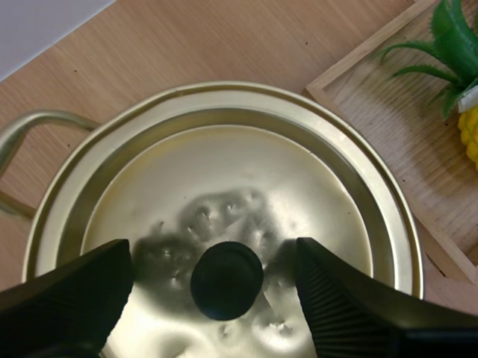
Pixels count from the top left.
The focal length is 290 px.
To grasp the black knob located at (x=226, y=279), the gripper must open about 1 inch.
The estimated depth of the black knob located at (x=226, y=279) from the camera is 4 inches.
